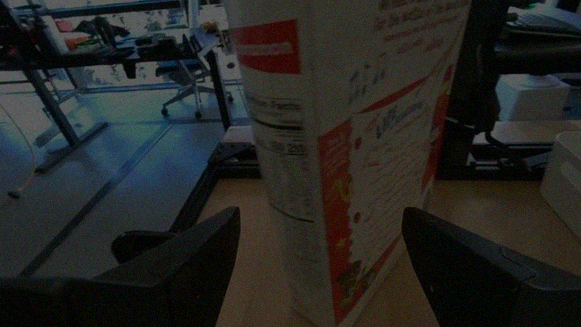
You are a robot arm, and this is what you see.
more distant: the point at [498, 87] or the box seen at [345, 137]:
the point at [498, 87]
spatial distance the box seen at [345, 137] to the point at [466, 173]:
0.36 m
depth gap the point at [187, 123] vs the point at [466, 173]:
2.36 m
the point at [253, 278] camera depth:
0.33 m
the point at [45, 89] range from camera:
2.24 m
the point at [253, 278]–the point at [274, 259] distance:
0.03 m
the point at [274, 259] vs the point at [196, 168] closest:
the point at [274, 259]
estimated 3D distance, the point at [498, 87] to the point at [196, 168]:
2.33 m
